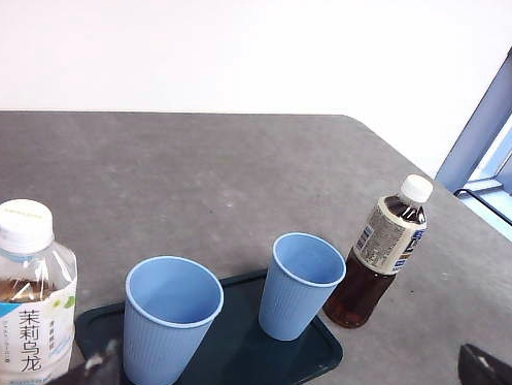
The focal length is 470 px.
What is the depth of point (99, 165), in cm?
68.1
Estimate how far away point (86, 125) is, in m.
0.75
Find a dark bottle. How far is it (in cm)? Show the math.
Pixel: (380, 259)
Edges: (339, 326), (423, 177)
Apparent size = sqrt((423 - 339)^2 + (326 - 177)^2) = 171 px
Real size: about 21.3 cm
Distance = focal length * real size / apparent size = 470 * 21.3 / 171 = 58.5 cm
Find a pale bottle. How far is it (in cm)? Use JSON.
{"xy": [20, 299], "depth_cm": 27.7}
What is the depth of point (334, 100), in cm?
115.1
